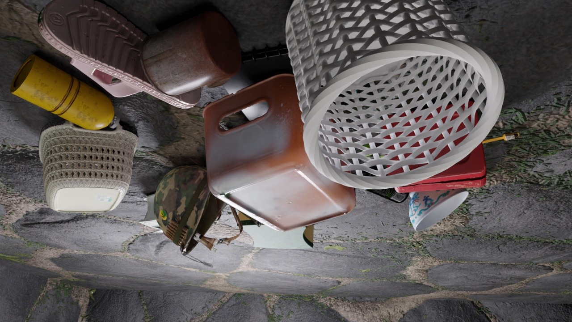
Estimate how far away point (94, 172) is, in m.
0.786
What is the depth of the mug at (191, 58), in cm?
56.6
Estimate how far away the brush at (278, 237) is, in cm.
123.2
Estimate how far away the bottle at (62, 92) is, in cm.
69.1
